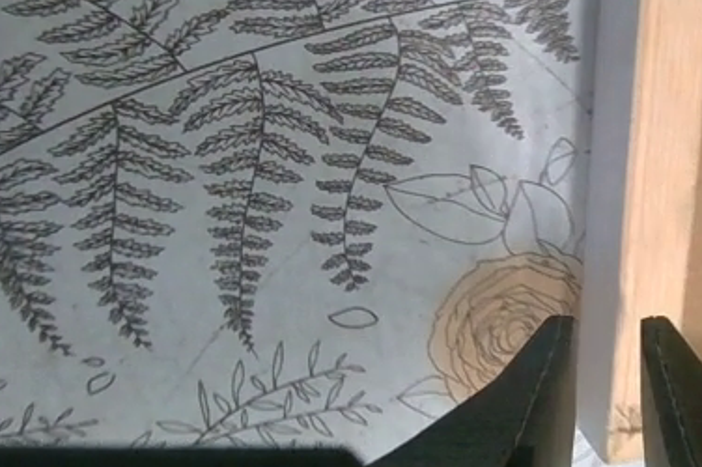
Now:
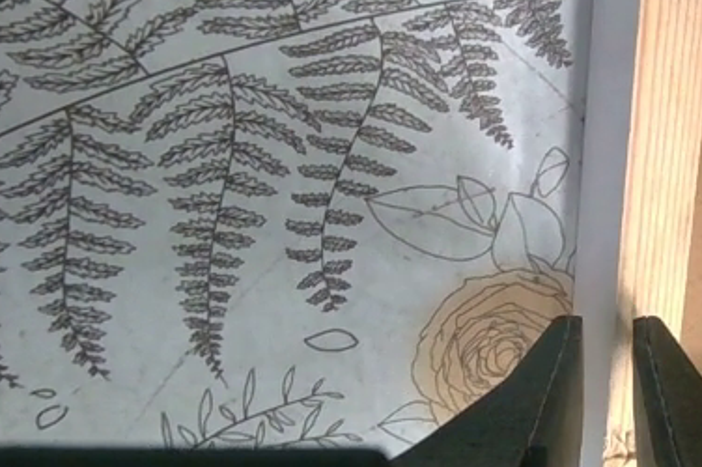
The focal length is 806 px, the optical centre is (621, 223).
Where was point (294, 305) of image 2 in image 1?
[318, 284]
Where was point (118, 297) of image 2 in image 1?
[159, 275]
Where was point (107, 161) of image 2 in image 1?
[149, 150]
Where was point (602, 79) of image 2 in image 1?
[608, 73]
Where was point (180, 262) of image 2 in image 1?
[214, 243]
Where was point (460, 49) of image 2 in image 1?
[472, 46]
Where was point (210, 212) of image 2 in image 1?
[241, 197]
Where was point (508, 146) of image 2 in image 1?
[519, 137]
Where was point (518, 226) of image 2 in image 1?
[528, 213]
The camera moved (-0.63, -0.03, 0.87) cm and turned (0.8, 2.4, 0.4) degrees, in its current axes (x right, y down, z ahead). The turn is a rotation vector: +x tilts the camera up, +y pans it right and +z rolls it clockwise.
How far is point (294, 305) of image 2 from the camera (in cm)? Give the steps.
Same point in image 1: (318, 284)
Lens distortion: small
Without the rotation = (318, 284) rotated by (-0.8, -2.4, -0.4) degrees = (279, 299)
Disparity in x = 279 - 294 = -15 px
Pixels from centre = 279 - 621 = -342 px
Depth = (focal length * move right - pixels from centre * move ahead) / disparity = (806 * (-0.63) - (-342) * 0.87) / (-15) = (-507.78 - (-297.54)) / (-15) = -210.24 / (-15) = 14.0 cm
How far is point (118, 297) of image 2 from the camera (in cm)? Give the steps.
Same point in image 1: (159, 275)
Lens distortion: small
Without the rotation = (159, 275) rotated by (-0.8, -2.4, -0.4) degrees = (113, 291)
Disparity in y = 291 - 297 = -6 px, too small to triangulate
Depth ~ 13.4 cm
